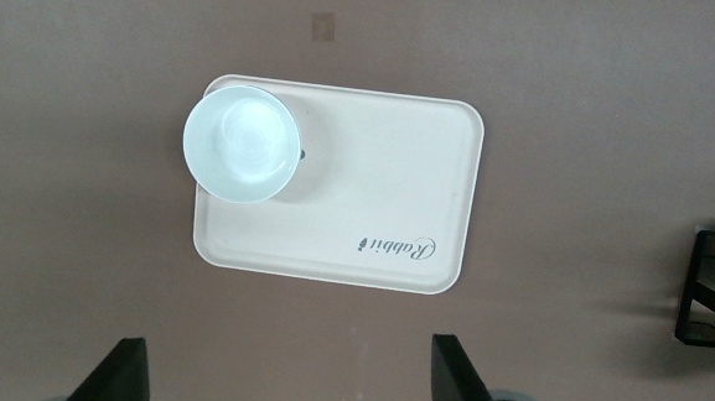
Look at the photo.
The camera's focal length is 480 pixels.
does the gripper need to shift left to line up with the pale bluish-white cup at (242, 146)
yes
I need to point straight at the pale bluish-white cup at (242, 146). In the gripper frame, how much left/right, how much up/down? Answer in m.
left 0.078 meters / up 0.049 meters
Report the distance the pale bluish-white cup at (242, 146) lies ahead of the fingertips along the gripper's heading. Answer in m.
0.366 meters
